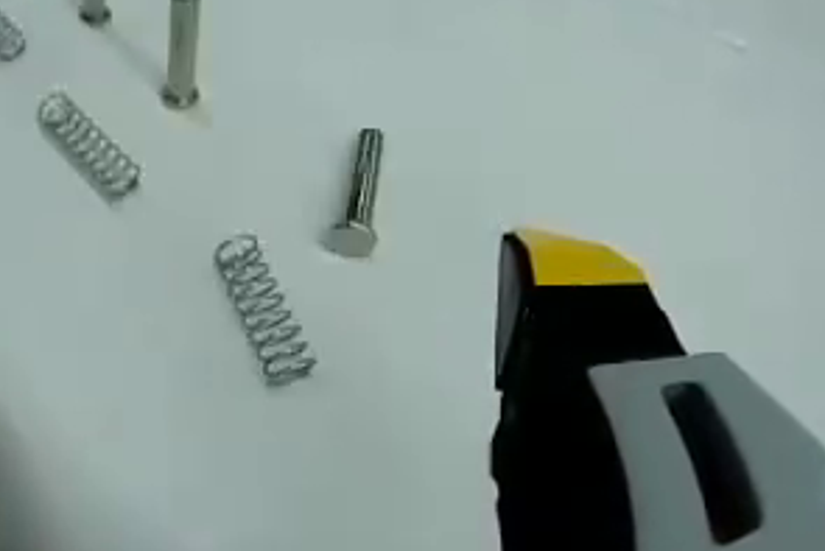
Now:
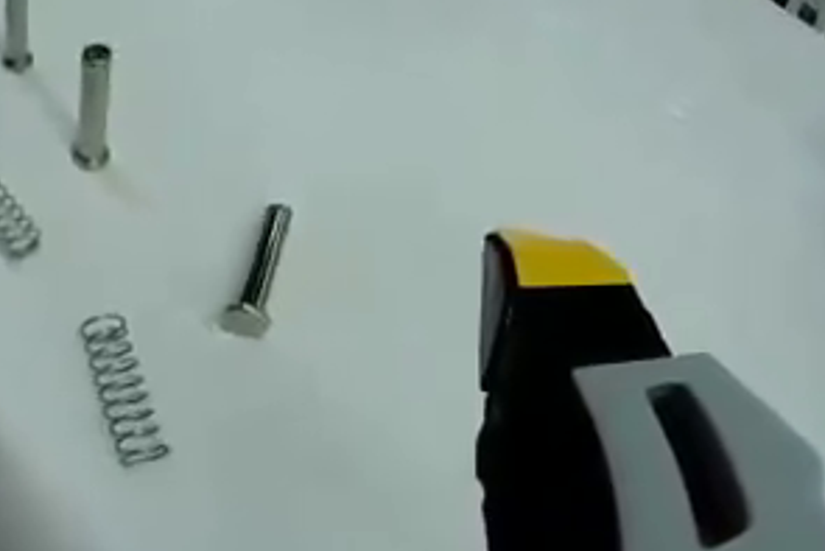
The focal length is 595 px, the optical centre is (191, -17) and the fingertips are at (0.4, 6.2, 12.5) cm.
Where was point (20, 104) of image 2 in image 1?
[103, 55]
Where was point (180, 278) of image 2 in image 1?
[286, 201]
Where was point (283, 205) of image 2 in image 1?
[375, 129]
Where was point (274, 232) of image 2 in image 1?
[369, 155]
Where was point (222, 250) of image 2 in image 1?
[322, 173]
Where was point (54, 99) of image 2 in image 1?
[135, 49]
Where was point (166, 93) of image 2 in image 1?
[246, 35]
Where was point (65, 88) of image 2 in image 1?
[147, 36]
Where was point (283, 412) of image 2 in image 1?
[401, 327]
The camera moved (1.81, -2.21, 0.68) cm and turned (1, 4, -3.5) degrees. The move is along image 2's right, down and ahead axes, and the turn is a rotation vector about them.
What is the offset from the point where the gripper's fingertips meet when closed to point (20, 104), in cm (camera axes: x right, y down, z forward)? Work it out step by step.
Match in image 1: (103, 55)
Lens distortion: too large to triangulate
Depth: about 26.9 cm
Right of the camera: about -8.1 cm
Down from the camera: about 5.7 cm
From the fingertips = (right, down, depth) - fingertips = (-8.1, 5.7, 26.9) - (0.4, 6.2, 12.5) = (-8.5, -0.5, 14.4) cm
Between the fingers? no
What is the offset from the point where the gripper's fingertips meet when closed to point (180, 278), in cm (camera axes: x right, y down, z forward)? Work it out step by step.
Match in image 1: (286, 201)
Lens distortion: too large to triangulate
Depth: about 20.1 cm
Right of the camera: about -0.4 cm
Down from the camera: about 10.9 cm
From the fingertips = (right, down, depth) - fingertips = (-0.4, 10.9, 20.1) - (0.4, 6.2, 12.5) = (-0.8, 4.7, 7.6) cm
Between the fingers? no
